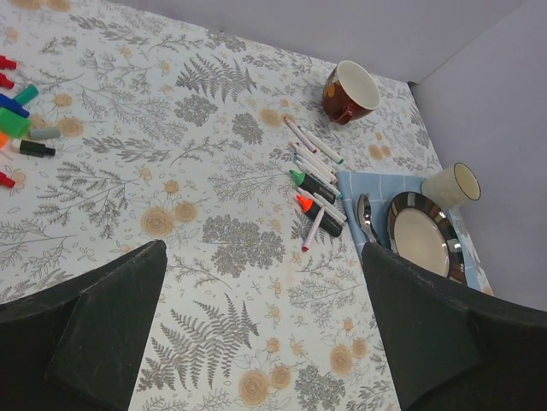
The green highlighter is located 15 inches from the end effector's fingertips.
From the hand's current position, the slim white pen at (308,240) is to the right.
Measured from the camera, the slim white pen at (308,240) is 21 inches away.
